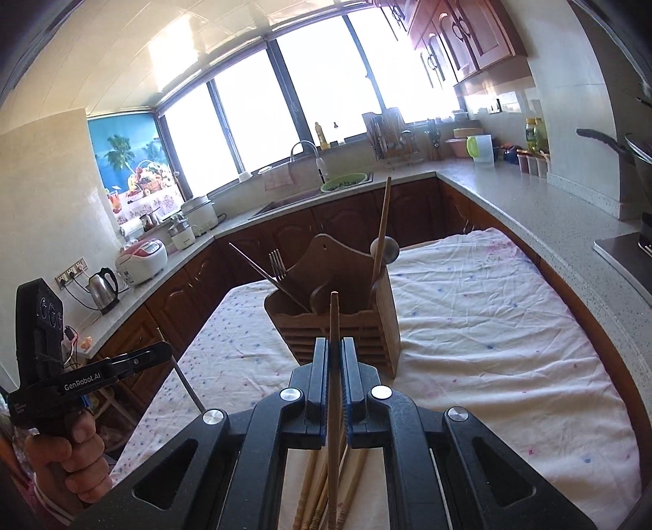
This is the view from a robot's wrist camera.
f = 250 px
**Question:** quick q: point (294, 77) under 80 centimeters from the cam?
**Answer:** Nope.

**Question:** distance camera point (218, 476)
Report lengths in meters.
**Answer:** 0.048

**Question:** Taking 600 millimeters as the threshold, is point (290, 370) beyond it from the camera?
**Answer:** Nope.

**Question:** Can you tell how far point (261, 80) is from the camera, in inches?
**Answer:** 66.0

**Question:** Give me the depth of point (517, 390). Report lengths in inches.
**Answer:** 8.1

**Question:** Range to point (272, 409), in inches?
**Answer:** 2.7

